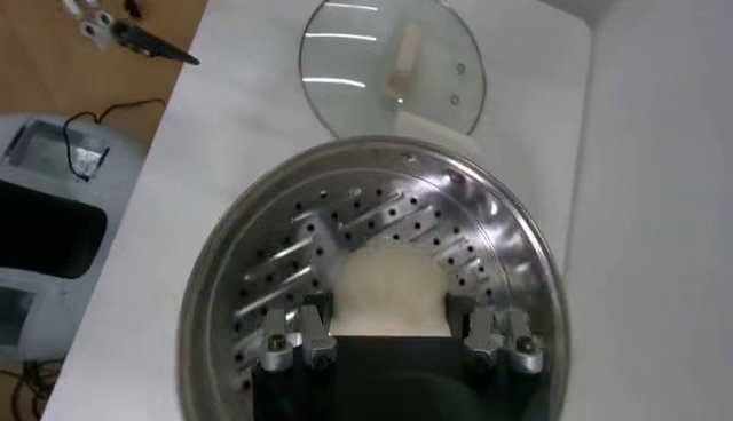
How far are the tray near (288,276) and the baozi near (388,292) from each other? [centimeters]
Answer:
About 12.8 centimeters apart.
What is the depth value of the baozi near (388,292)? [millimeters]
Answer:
Approximately 233 millimeters.
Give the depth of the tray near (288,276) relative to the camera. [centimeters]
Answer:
About 33.0 centimeters from the camera.
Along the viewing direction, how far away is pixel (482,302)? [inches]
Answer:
It's roughly 14.3 inches from the lens.
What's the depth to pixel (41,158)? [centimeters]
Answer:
Roughly 95.4 centimeters from the viewpoint.
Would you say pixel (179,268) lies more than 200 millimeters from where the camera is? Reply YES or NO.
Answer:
YES
